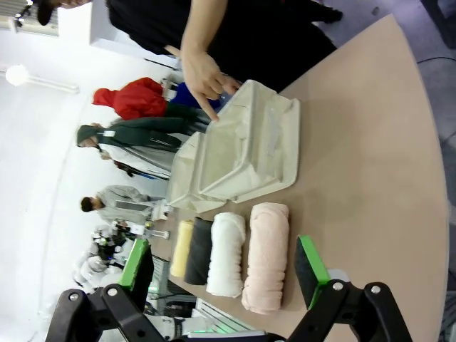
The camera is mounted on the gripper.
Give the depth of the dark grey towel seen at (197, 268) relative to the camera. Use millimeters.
762 mm from the camera.
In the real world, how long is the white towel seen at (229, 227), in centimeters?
That's around 20.3 cm.
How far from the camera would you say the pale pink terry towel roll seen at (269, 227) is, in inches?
About 18.7 in.
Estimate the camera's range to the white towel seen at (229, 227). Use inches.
Estimated at 24.7 in.
